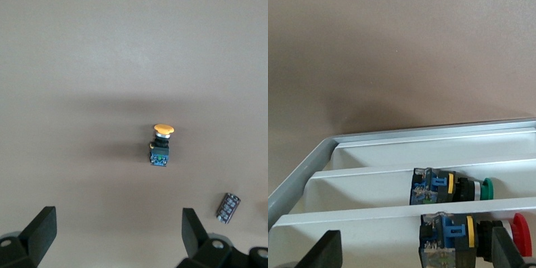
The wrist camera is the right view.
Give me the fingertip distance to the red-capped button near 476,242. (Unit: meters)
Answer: 0.041m in a straight line.
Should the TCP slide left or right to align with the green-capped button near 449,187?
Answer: Right, I think.
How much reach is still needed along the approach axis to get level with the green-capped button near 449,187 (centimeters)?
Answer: About 7.5cm.
